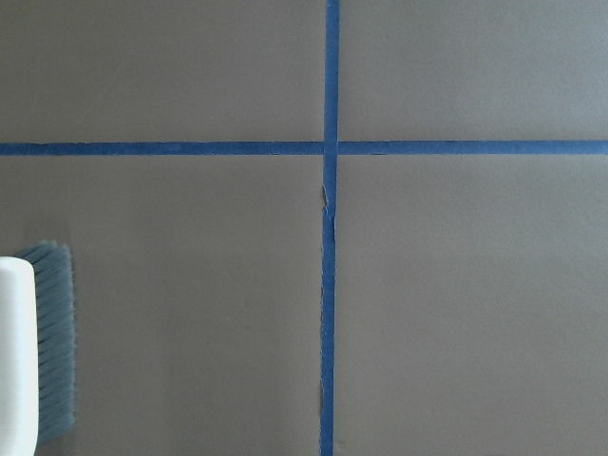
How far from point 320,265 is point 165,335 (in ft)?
0.44

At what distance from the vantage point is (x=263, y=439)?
1.114ft

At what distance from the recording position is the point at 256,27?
0.33m

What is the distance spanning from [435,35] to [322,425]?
0.30m

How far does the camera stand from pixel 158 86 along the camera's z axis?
1.105ft

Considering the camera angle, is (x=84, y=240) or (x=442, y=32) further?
(x=84, y=240)

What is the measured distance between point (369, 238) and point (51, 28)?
29.5 centimetres

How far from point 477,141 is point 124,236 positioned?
27.7 cm

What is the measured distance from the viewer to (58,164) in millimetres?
344

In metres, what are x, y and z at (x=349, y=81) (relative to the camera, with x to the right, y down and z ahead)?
(0.033, -0.108, 0.327)

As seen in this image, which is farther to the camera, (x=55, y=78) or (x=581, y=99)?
(x=55, y=78)

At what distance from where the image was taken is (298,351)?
1.102 feet

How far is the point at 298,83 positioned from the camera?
330mm

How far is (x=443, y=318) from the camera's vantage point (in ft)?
1.08

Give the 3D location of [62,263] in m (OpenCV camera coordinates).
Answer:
(-0.191, 0.029, 0.344)

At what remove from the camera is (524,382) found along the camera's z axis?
1.070 feet

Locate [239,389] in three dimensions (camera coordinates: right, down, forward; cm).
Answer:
(-5.1, 12.6, 34.0)

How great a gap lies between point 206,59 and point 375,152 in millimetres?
146

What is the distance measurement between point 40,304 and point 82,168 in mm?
112

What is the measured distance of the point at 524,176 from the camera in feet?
1.05
